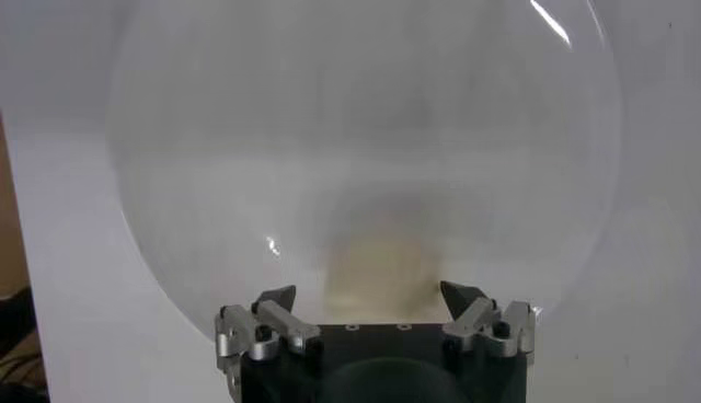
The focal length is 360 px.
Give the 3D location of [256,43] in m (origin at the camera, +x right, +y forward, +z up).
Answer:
(-0.059, 0.218, 0.100)

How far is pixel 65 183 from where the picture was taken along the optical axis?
0.765 feet

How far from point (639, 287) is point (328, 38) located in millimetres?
292

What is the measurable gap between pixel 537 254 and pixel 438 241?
0.237 ft

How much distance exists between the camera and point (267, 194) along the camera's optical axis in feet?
0.79

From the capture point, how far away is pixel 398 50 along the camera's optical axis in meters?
0.23

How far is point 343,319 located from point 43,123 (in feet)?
0.77

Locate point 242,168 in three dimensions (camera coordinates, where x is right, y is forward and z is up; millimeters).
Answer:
(-72, 235, 26)

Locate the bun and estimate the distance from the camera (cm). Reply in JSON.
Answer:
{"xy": [372, 268], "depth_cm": 25.4}

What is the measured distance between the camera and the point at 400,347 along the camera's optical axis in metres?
0.15

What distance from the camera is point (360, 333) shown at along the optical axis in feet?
0.53

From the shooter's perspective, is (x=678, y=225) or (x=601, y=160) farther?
(x=678, y=225)

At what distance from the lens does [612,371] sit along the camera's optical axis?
28.7cm

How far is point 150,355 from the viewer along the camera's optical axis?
258mm

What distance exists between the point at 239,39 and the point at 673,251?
34.3 cm

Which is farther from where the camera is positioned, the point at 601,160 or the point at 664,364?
the point at 664,364

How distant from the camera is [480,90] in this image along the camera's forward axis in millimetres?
236

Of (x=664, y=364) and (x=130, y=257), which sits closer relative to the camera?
(x=130, y=257)
